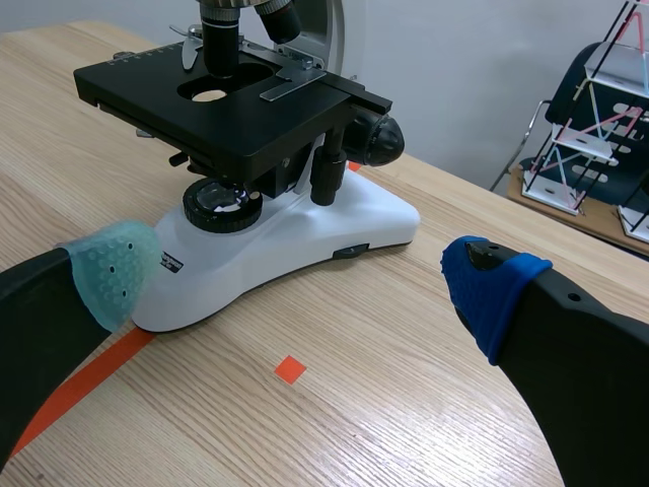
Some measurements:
Work out how far point <0, 320> is from the camera's viewpoint. Approx. 71mm.
Work out how far point <27, 123> is from the camera's viewpoint. Approx. 507mm.
Work out how far point <450, 99> is from the camera's viewpoint. Approx. 1335mm.
Work out how far point <5, 342> is from the camera's viewpoint. Approx. 73mm.
Work out how far point <205, 278> is from the camera's viewpoint. Approx. 306mm.
Work out how far point <56, 231> is from the camera's viewpoint. Approx. 386mm.
Estimate depth: point <377, 456>. Approx. 286mm.
